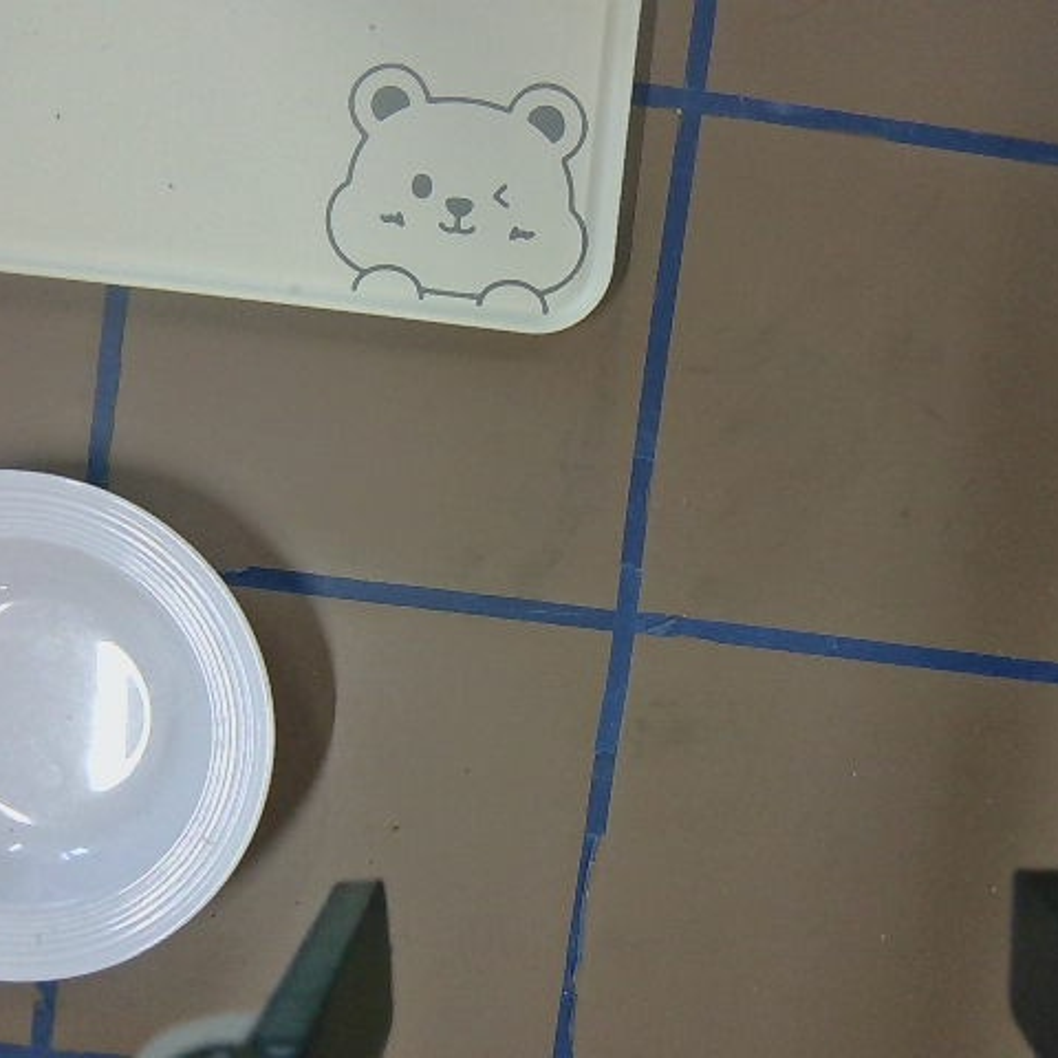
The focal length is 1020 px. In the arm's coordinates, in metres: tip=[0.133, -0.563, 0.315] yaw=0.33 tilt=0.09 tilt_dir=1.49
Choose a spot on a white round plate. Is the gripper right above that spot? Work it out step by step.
White round plate: pixel (62, 730)
Going straight down, the gripper lands at: (621, 646)
Offset right in the picture ≈ -0.257 m
Offset up in the picture ≈ -0.032 m
Picture right, in the arm's axes = (cos(yaw), sin(yaw)) = (cos(0.33), sin(0.33)) = (0.946, 0.324)
Picture up, in the arm's axes = (-sin(yaw), cos(yaw)) = (-0.324, 0.946)
Move = offset right × picture right + offset up × picture up = -0.257 × (0.946, 0.324) + (-0.032) × (-0.324, 0.946) = (-0.233, -0.114) m
New position = tip + move = (0.133, -0.563) + (-0.233, -0.114) = (-0.100, -0.677) m
Length of the move = √((-0.233)² + (-0.114)²) = 0.259 m
Lined up (within 0.02 m)? 0.259 ≥ 0.02, so no
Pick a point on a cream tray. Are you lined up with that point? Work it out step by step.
Cream tray: pixel (241, 133)
Going straight down, the gripper lands at: (621, 646)
Offset right in the picture ≈ -0.167 m
Offset up in the picture ≈ 0.236 m
Picture right, in the arm's axes = (cos(yaw), sin(yaw)) = (cos(0.33), sin(0.33)) = (0.946, 0.324)
Picture up, in the arm's axes = (-sin(yaw), cos(yaw)) = (-0.324, 0.946)
Move = offset right × picture right + offset up × picture up = -0.167 × (0.946, 0.324) + 0.236 × (-0.324, 0.946) = (-0.234, 0.169) m
New position = tip + move = (0.133, -0.563) + (-0.234, 0.169) = (-0.101, -0.394) m
Length of the move = √((-0.234)² + 0.169²) = 0.289 m
Lined up (within 0.02 m)? 0.289 ≥ 0.02, so no
